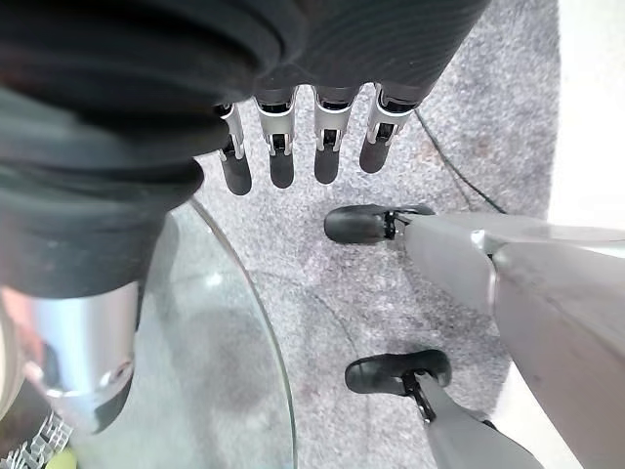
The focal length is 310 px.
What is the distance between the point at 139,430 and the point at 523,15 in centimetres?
78.9

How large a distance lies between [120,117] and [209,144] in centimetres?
2.2

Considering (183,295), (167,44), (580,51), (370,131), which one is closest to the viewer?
(167,44)

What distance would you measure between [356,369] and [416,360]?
113mm

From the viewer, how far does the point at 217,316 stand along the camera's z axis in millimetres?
235

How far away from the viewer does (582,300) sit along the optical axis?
0.530 feet

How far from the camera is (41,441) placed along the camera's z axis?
0.23 m

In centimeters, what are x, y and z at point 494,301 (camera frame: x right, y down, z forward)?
(15.1, 3.8, 24.1)

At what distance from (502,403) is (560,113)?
0.55 metres

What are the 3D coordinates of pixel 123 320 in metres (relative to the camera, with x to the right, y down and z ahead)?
(-0.036, 0.014, 0.065)

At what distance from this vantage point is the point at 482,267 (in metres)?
0.25

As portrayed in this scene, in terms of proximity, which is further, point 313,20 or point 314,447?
point 314,447

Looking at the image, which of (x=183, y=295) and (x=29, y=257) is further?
(x=183, y=295)

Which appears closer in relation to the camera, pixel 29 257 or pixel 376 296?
pixel 29 257

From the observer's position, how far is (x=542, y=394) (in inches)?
7.14

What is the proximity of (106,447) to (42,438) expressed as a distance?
45 millimetres

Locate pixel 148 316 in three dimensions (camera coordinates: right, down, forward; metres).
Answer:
(-0.110, 0.048, 0.233)

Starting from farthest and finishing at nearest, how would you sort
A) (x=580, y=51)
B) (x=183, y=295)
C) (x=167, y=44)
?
(x=580, y=51), (x=183, y=295), (x=167, y=44)

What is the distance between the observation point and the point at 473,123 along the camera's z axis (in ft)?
1.81

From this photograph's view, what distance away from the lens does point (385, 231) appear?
0.54 metres

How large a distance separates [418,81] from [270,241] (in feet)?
1.69

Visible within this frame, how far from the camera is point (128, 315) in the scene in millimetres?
66

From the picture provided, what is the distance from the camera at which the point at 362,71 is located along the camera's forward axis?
8.4 centimetres
